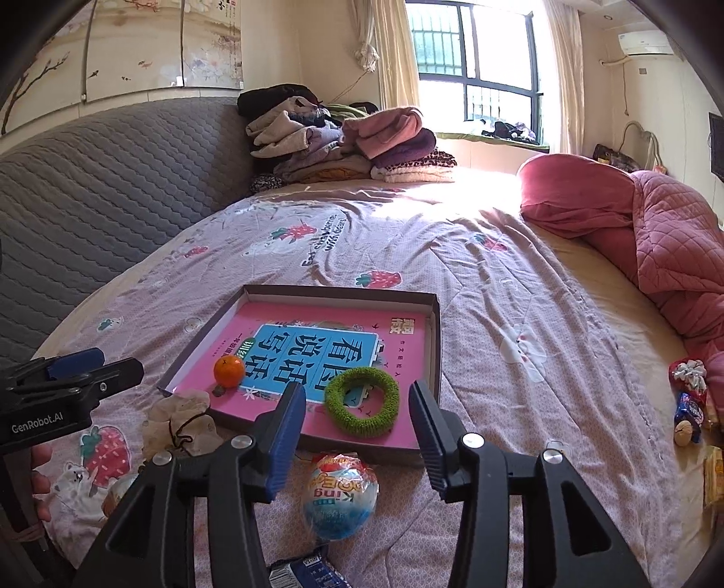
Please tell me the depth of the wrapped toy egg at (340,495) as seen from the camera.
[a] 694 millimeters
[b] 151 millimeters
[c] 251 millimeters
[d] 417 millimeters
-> [b]
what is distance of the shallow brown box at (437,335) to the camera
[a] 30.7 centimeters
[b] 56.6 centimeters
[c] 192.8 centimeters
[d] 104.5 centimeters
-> [a]
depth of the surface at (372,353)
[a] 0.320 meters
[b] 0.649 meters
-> [a]
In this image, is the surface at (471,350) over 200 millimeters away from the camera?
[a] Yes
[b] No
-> [a]
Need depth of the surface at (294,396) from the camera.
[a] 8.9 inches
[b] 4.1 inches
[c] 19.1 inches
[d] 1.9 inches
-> [b]
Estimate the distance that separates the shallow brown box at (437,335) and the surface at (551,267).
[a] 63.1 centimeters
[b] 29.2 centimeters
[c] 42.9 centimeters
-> [b]
